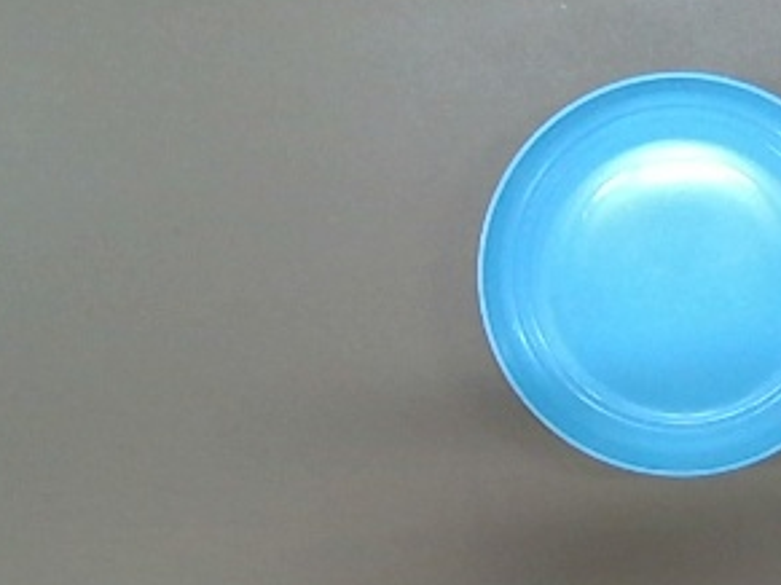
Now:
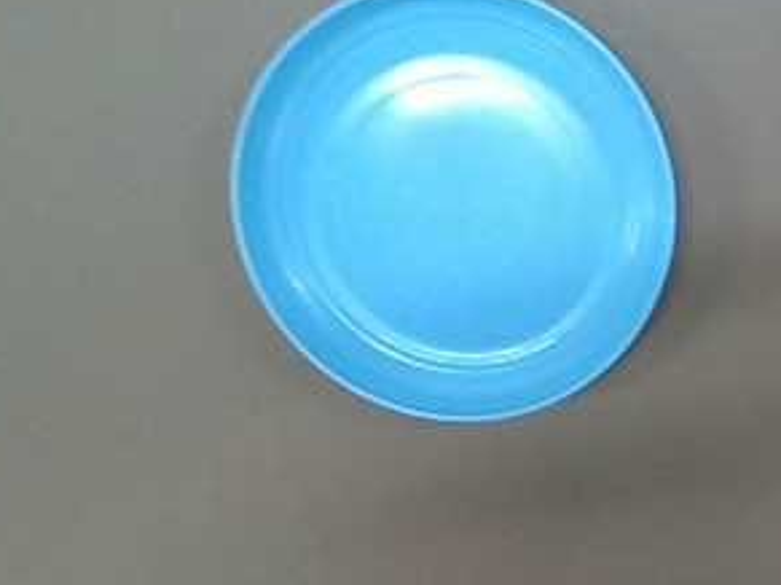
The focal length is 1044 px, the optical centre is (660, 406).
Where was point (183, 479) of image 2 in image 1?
[380, 503]
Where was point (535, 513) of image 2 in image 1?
[703, 570]
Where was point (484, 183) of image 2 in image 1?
[703, 259]
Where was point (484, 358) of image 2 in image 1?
[680, 418]
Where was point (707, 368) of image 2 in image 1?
out of view
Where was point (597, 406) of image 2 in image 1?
[775, 474]
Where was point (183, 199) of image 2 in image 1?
[426, 246]
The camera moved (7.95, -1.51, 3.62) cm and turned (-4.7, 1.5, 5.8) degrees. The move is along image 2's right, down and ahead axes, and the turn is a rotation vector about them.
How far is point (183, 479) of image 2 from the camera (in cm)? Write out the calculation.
Same point in image 1: (380, 503)
Lens distortion: small
Corrected for the turn = (380, 503) rotated by (4.7, -1.5, -5.8) degrees = (359, 447)
Parallax in x = 359 − 183 = 176 px
Pixels from centre = 359 − 660 = -301 px
Depth = (focal length × move right − pixels from centre × move ahead) / parallax = (1044 × 7.95 − (-301) × 3.62) / 176 = (8299.8 − (-1089.62)) / 176 = 9389.42 / 176 = 53.3 cm
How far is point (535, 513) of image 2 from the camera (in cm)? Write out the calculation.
Same point in image 1: (703, 570)
Lens distortion: small
Corrected for the turn = (703, 570) rotated by (4.7, -1.5, -5.8) degrees = (687, 479)
Parallax in x = 687 − 535 = 152 px
Pixels from centre = 687 − 660 = 27 px
Depth = (focal length × move right − pixels from centre × move ahead) / parallax = (1044 × 7.95 − 27 × 3.62) / 152 = (8299.8 − 97.74) / 152 = 8202.06 / 152 = 54.0 cm
